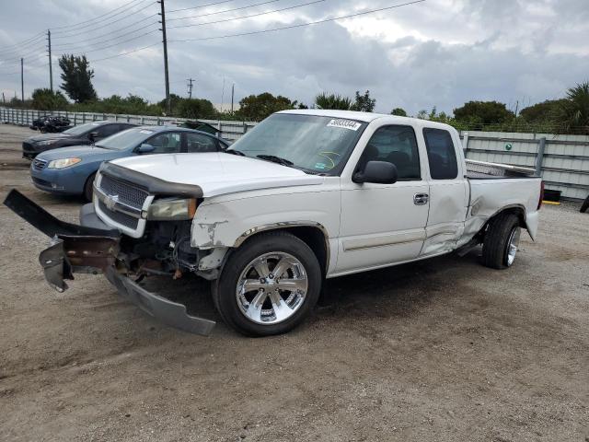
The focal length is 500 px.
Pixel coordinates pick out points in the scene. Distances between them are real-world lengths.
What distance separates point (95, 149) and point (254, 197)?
6795mm

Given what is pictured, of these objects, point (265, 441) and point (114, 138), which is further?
point (114, 138)

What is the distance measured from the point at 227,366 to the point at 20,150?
2060cm

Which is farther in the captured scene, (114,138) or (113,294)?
(114,138)

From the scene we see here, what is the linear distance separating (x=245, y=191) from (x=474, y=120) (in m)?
22.4

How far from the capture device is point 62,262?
134 inches

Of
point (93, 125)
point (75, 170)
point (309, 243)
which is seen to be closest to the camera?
point (309, 243)

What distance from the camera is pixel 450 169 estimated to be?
17.2ft

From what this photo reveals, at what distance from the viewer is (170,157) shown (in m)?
4.46

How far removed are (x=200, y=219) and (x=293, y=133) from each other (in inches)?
68.2

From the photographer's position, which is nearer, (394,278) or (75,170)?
(394,278)

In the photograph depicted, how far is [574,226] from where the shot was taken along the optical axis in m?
9.98

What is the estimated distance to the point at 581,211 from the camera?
1196cm

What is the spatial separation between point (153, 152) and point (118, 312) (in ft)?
16.9

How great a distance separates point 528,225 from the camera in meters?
6.56

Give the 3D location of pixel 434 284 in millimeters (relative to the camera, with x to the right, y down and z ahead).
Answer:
(1623, 729, 5727)

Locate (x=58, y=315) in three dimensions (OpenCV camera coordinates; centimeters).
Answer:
(-198, 79, 416)

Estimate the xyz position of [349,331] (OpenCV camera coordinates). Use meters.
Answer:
(0.47, 0.94, 4.22)

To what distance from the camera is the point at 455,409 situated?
318 centimetres

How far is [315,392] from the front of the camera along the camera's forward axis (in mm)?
3248

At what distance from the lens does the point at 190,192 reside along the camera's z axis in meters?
3.35

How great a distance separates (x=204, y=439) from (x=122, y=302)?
2.13m

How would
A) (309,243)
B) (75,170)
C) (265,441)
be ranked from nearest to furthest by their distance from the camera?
(265,441)
(309,243)
(75,170)
